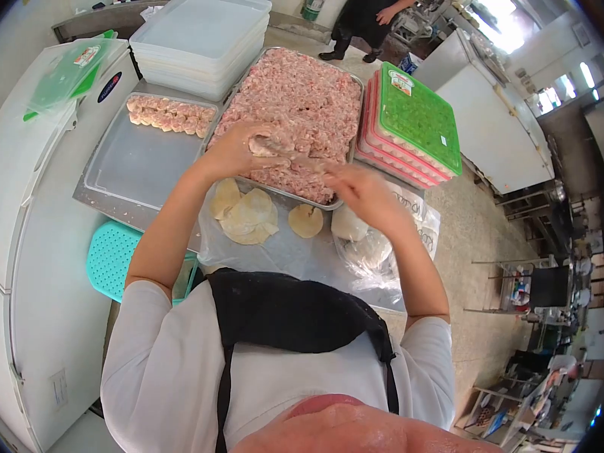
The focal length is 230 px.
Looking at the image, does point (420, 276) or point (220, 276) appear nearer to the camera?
point (220, 276)

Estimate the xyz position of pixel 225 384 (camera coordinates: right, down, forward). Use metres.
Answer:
(-0.064, 0.135, 0.157)

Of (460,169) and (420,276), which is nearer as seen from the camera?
(420,276)

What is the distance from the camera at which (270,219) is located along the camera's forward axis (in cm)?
53.9

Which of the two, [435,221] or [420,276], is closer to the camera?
[420,276]

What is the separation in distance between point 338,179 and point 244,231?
0.271m

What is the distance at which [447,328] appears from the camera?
0.967 ft

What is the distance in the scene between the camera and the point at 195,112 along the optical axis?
49.5 cm

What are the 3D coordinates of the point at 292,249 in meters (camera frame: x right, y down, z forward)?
(-0.022, 0.055, 0.544)

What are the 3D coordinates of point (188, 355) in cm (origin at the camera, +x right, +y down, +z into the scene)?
(-10.3, 12.0, 17.2)

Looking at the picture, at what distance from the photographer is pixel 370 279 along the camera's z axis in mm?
542

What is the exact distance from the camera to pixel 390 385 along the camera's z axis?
198 millimetres

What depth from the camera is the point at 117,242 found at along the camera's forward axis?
0.624 m

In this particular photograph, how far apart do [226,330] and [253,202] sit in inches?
14.03

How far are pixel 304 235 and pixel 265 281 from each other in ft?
0.889

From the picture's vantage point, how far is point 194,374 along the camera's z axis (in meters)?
0.156

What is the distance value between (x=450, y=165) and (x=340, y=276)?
42.1cm

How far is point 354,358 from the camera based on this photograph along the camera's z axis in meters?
0.224

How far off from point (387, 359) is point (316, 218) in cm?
38.8

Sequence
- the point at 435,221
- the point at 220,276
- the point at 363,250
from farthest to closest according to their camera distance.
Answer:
the point at 435,221
the point at 363,250
the point at 220,276

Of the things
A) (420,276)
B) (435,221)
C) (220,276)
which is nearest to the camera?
(220,276)

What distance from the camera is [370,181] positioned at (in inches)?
11.74

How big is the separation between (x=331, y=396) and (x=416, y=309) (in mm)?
313
